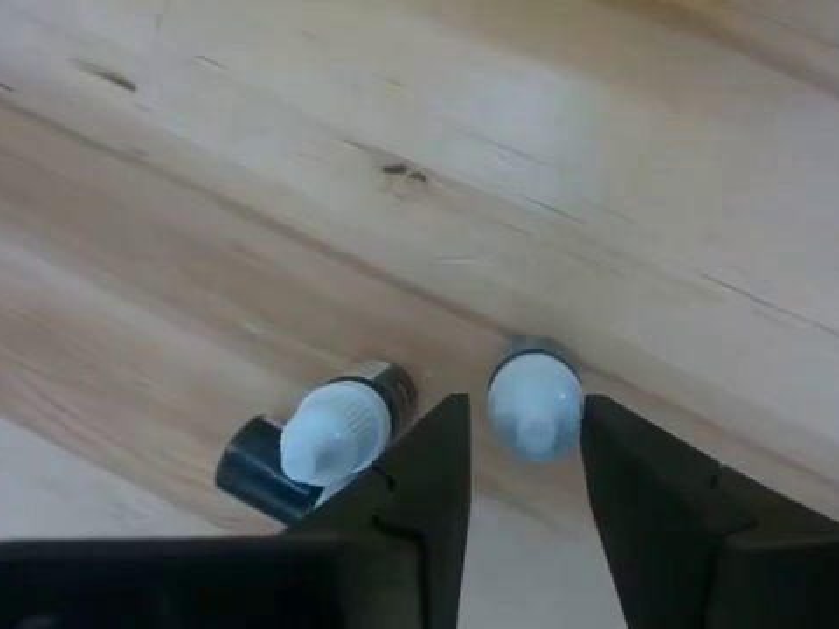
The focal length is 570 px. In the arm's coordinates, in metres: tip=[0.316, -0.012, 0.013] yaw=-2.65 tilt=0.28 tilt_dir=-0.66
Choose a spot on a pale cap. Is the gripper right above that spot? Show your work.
Pale cap: pixel (533, 378)
Spot straight below the gripper: (526, 415)
Gap right in the picture ≈ 0.001 m
Gap up in the picture ≈ 0.006 m
Picture right, in the arm's axes = (cos(yaw), sin(yaw)) = (cos(-2.65), sin(-2.65)) = (-0.882, -0.472)
Picture up, in the arm's axes = (-sin(yaw), cos(yaw)) = (0.472, -0.882)
Move = gap right · picture right + gap up · picture up = 0.001 · (-0.882, -0.472) + 0.006 · (0.472, -0.882) = (0.002, -0.006) m
New position = tip + move = (0.316, -0.012) + (0.002, -0.006) = (0.318, -0.018) m
Distance to move = √(0.002² + (-0.006)²) = 0.006 m
Lined up (within 0.02 m)? 0.006 < 0.02, so yes
